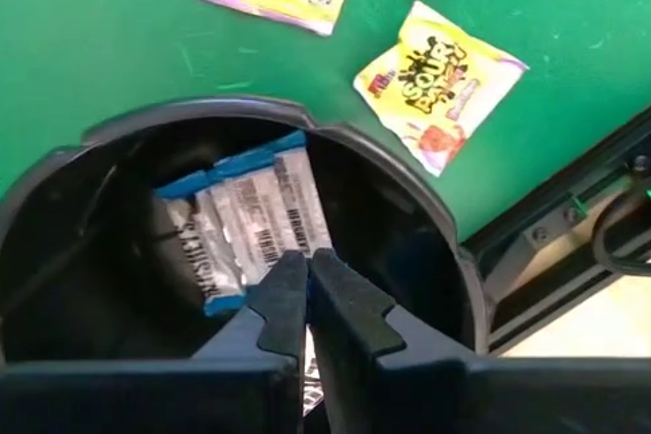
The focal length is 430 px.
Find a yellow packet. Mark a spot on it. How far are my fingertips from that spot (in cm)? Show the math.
Where the fingertips would meet: at (311, 266), depth: about 10.9 cm
Yellow packet: at (439, 80), depth: about 23.4 cm
Ahead = object depth - fingertip depth = 23.4 - 10.9 = 12.5 cm
Right of the fingertips: about 8.2 cm
Down from the fingertips: about -8.0 cm
Total distance = sqrt(ahead^2 + right^2 + down^2) = sqrt(12.5^2 + 8.2^2 + (-8.0)^2) = 17.0 cm
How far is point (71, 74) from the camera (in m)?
0.244
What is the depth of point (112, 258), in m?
0.236
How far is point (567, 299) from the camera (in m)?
0.273
